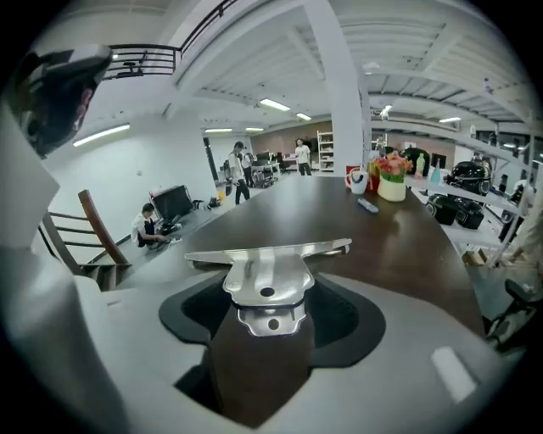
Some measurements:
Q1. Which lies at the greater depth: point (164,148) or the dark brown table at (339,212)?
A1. point (164,148)

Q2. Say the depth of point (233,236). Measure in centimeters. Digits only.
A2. 38.8

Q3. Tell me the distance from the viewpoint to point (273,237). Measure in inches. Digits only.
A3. 14.0

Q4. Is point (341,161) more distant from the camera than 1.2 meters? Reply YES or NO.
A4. NO

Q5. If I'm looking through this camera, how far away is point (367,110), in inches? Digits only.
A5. 23.5

